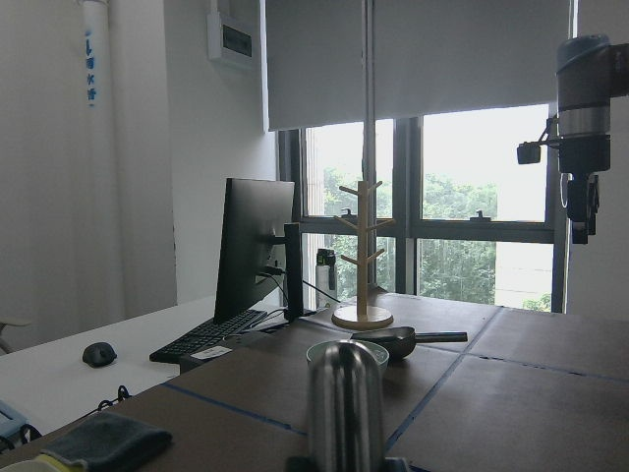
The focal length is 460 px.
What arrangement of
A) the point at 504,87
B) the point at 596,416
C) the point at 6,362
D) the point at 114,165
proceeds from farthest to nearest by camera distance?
the point at 114,165
the point at 504,87
the point at 6,362
the point at 596,416

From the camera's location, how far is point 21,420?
0.799 meters

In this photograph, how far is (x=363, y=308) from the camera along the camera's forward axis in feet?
3.729

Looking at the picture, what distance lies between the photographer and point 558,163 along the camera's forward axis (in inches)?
31.22

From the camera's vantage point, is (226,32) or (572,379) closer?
(572,379)

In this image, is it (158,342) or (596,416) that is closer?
(596,416)

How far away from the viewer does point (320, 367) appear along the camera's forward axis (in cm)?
15.0

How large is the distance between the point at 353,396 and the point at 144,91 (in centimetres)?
251.6

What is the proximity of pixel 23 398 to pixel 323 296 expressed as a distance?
2.685 feet

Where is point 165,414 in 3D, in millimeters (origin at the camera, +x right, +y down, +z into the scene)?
(-220, 259, 673)

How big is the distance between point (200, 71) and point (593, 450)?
245.1cm

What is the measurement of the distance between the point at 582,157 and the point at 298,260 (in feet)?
2.302

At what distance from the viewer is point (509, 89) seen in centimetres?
226.9

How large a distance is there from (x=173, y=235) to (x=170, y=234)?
2.6 centimetres

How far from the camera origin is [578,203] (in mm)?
760

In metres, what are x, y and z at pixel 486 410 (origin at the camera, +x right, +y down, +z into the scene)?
(0.251, 0.251, 0.668)

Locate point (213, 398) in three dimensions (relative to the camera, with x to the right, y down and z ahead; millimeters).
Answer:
(-160, 252, 721)

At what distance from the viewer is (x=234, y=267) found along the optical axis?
102.1 centimetres

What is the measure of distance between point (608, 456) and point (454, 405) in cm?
20.0

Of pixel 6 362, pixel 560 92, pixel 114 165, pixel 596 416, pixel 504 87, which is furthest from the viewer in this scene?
pixel 114 165

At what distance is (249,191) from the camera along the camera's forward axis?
1.059m

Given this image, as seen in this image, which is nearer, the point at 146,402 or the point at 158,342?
the point at 146,402

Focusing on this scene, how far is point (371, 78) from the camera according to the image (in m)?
1.400
